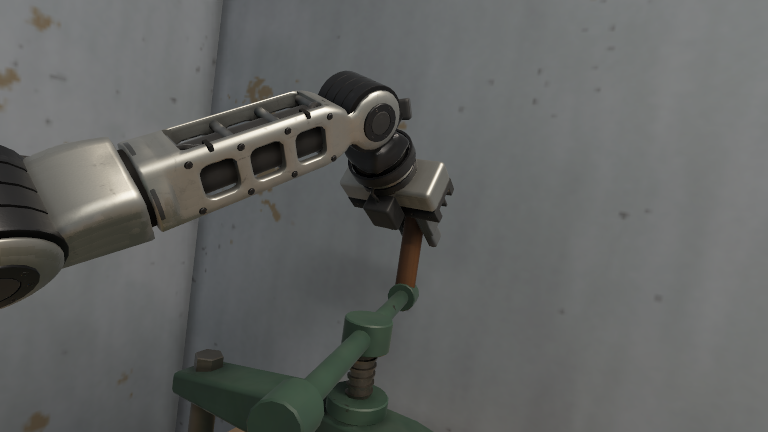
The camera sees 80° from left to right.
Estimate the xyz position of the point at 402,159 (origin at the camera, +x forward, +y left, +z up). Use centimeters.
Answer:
(45.3, -1.8, 5.6)

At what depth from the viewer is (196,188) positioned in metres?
0.321

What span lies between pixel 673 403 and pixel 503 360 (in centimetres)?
21.2

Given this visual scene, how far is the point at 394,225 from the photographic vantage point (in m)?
0.484

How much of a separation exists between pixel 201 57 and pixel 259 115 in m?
0.672

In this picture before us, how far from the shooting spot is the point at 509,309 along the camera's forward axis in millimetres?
666

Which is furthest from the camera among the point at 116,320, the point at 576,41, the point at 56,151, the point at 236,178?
the point at 116,320

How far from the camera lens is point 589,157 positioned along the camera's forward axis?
613 mm

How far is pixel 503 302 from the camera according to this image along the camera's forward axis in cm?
67.0

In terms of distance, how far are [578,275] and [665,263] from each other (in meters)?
0.103

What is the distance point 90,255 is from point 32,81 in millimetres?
565

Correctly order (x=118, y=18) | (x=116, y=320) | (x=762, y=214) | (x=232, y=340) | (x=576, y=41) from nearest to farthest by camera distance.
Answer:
(x=762, y=214), (x=576, y=41), (x=118, y=18), (x=116, y=320), (x=232, y=340)

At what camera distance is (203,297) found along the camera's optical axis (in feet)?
3.233

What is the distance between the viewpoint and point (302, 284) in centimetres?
85.3

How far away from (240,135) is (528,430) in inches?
22.75

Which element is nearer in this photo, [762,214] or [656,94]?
[762,214]

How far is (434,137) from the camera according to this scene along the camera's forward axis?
0.723 meters

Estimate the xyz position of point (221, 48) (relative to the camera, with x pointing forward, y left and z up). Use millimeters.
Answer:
(957, 340, 351)

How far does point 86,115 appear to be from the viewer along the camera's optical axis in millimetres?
763

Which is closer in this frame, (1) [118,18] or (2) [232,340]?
(1) [118,18]

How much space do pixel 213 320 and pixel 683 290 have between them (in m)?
0.847

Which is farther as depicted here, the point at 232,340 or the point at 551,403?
the point at 232,340

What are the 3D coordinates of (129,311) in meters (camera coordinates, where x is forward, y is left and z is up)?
(0.888, 0.495, -0.186)
